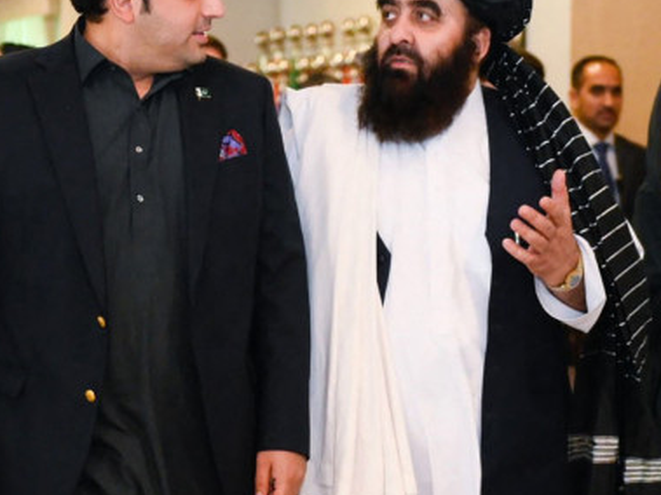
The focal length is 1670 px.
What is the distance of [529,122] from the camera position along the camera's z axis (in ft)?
11.5

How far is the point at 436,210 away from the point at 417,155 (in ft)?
0.44

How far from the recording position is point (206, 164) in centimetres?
303

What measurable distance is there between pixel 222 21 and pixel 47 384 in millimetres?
7936

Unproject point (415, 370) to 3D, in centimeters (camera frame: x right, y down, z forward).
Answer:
(17, 25, 340)

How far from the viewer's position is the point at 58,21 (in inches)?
558

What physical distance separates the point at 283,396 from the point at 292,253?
273 mm

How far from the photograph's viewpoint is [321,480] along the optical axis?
11.0ft

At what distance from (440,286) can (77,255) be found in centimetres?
82

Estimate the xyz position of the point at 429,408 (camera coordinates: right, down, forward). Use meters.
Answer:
(0.20, 0.33, 3.40)

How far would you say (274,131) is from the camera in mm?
3189

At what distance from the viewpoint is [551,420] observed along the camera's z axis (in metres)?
3.47

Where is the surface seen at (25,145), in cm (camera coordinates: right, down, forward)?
(-55, -18, 297)

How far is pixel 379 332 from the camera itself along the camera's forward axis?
10.9ft

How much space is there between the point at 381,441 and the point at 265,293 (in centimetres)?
40

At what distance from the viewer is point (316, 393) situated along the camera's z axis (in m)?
3.38

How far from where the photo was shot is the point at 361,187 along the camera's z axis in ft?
11.2

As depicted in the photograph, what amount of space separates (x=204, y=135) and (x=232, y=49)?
7667 millimetres
